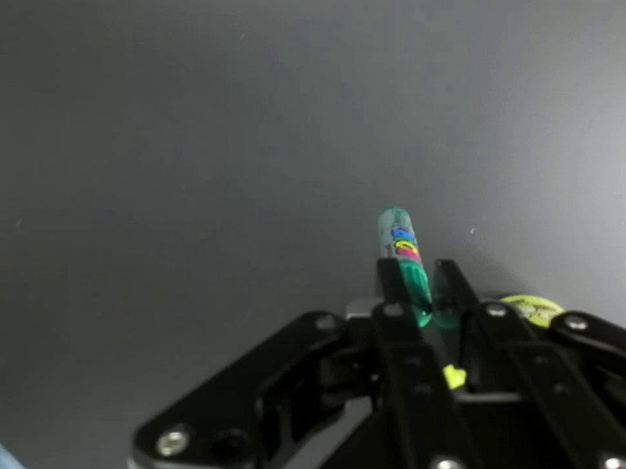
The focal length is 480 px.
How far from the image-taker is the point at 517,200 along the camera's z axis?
1.195 ft

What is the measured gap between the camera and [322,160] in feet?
1.278

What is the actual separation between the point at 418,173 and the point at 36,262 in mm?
361

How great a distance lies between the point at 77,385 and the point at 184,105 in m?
0.291

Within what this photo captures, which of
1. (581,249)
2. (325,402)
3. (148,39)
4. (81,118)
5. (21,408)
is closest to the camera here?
(325,402)

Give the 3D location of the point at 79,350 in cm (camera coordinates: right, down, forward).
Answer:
(-22.2, 11.1, 46.7)

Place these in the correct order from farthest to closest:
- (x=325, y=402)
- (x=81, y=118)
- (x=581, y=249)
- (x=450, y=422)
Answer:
1. (x=81, y=118)
2. (x=581, y=249)
3. (x=325, y=402)
4. (x=450, y=422)

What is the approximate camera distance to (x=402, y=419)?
3.16 inches

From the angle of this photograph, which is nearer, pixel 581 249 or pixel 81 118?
pixel 581 249

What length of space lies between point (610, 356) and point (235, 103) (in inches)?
13.61

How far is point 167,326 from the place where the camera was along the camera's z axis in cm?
44.4

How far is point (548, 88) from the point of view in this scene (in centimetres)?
34.6

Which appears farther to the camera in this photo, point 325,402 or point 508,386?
point 325,402

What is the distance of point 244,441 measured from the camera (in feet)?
0.282

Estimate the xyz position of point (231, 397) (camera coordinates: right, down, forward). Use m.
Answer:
(-0.016, 0.032, 0.095)

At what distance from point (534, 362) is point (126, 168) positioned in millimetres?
399

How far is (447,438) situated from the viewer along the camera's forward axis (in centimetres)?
7.4

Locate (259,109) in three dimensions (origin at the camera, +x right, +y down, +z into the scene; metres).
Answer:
(-0.043, -0.102, 0.393)

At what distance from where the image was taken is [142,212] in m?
0.430

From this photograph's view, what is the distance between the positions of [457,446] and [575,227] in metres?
0.340

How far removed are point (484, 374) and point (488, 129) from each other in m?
0.281

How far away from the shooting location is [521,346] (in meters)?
0.103

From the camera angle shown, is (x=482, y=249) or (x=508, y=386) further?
(x=482, y=249)
